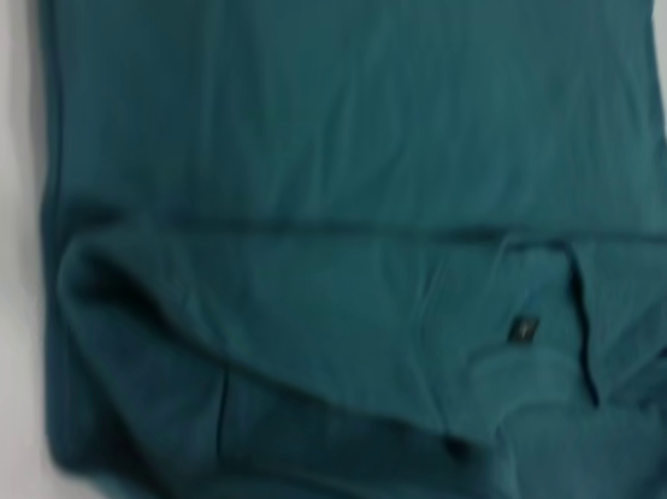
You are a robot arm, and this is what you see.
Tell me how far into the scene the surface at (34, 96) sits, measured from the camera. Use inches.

8.6 inches

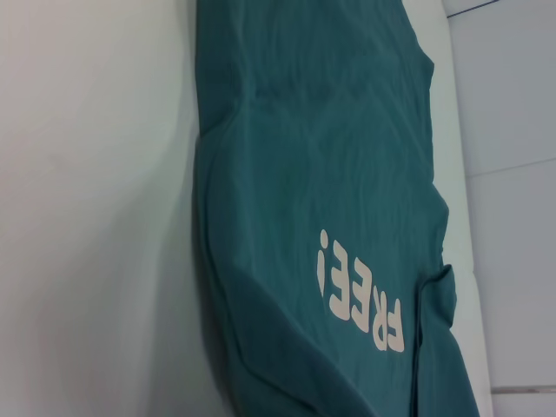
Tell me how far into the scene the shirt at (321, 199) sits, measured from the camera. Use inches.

14.4 inches

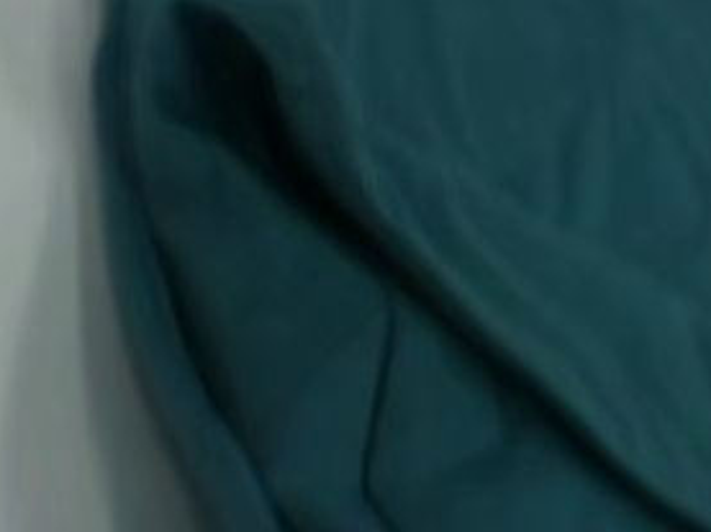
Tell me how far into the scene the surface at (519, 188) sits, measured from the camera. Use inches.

12.7 inches

